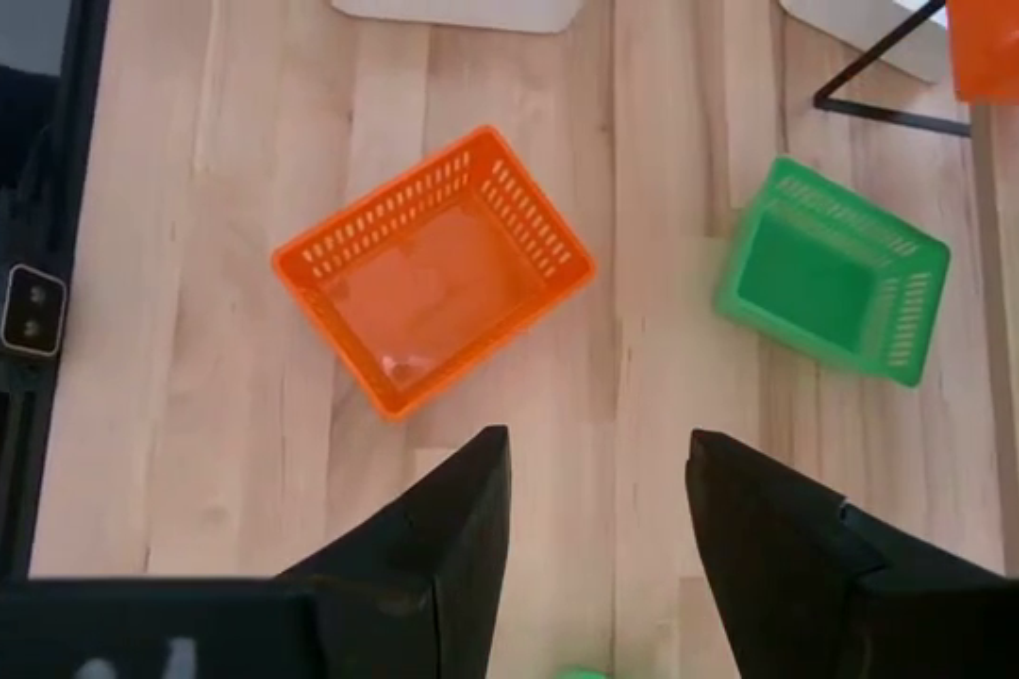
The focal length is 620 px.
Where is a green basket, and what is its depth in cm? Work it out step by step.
Position in the image: (836, 274)
Edge pixels: (740, 229), (934, 320)
Apparent size = √((934 - 740)² + (320 - 229)²) = 214 px
Real size ≈ 14.9 cm
Distance = focal length × real size / apparent size = 620 × 14.9 / 214 = 43.2 cm
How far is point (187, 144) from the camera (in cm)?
37.5
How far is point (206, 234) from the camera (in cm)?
37.0
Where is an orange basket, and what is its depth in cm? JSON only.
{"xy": [433, 270], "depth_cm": 40.0}
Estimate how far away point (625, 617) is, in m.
0.40
